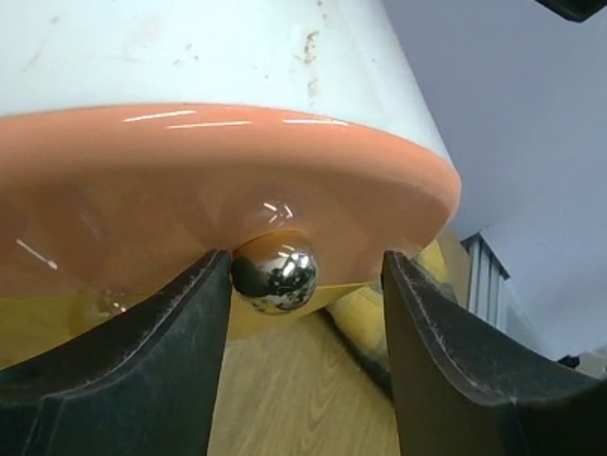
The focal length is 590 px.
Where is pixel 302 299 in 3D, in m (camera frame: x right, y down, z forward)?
(0.000, 0.017, 0.147)

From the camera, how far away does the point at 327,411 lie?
1.566ft

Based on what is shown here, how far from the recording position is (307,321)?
501 millimetres

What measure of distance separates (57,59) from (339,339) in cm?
45.2

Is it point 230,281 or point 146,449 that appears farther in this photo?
point 230,281

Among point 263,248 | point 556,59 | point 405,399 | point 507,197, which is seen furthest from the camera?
point 507,197

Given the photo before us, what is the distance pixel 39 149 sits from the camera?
3.76 inches

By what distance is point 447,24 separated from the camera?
690mm

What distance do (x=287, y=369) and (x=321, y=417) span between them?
0.048m

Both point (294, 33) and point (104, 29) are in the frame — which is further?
point (294, 33)

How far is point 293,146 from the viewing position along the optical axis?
11.4 cm

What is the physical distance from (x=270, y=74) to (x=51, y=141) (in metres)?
0.042

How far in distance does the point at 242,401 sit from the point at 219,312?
296 mm

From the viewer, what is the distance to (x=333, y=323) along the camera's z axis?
527mm

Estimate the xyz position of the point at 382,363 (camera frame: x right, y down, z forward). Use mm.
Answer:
(69, 116, 512)

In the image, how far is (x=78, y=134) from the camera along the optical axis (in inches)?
3.79

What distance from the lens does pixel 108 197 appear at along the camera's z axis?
108 mm

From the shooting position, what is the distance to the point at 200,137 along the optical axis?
0.104 meters

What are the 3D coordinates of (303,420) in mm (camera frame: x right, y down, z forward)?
(0, 145, 453)

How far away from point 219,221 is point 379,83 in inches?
2.00

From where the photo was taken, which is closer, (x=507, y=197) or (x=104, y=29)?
(x=104, y=29)

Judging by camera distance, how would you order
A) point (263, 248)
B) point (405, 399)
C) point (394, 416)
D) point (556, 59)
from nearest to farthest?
point (405, 399)
point (263, 248)
point (394, 416)
point (556, 59)
